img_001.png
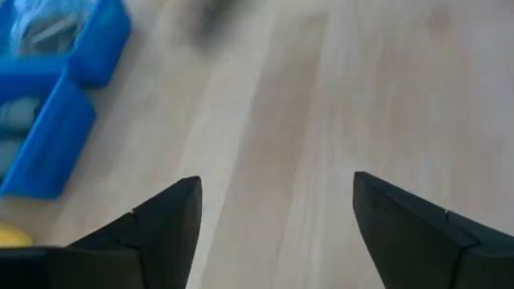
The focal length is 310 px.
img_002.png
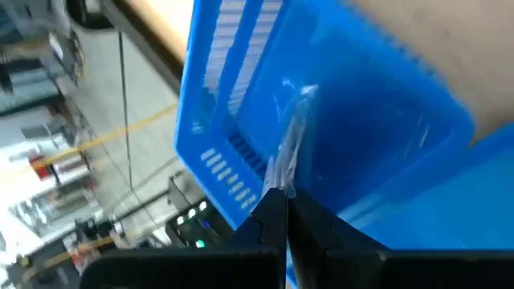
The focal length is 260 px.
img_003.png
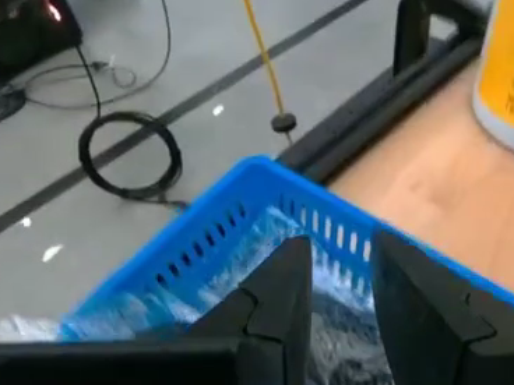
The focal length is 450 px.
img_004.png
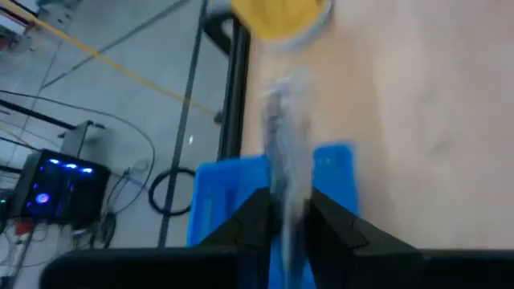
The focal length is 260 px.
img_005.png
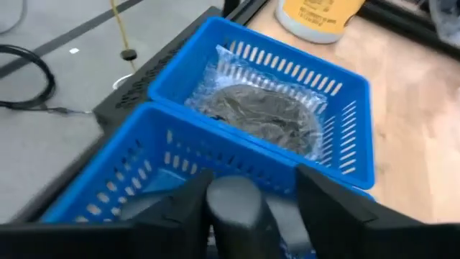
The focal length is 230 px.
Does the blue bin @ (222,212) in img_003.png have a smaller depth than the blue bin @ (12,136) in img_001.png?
yes

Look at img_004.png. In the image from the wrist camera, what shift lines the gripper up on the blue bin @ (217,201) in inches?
2 left; 3 down

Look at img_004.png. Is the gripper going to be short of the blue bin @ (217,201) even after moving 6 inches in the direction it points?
no

